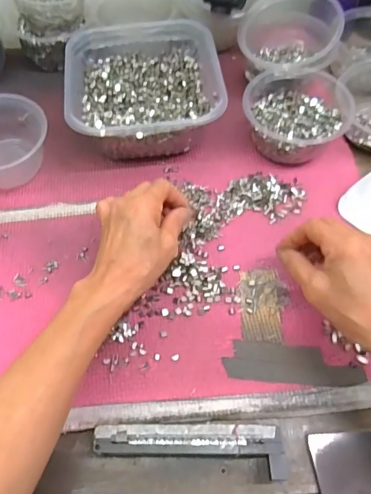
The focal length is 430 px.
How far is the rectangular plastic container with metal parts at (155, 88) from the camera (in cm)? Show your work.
Opposite edges: (63, 90), (226, 90)
Real size ~ 19.8 cm
Size in pixels = 226 - 63 = 163 px
Depth = focal length * real size / size in pixels = 430 * 19.8 / 163 = 52.2 cm
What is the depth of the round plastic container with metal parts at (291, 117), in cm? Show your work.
Opposite edges: (243, 110), (354, 110)
Real size ~ 12.9 cm
Size in pixels = 354 - 243 = 111 px
Depth = focal length * real size / size in pixels = 430 * 12.9 / 111 = 50.0 cm
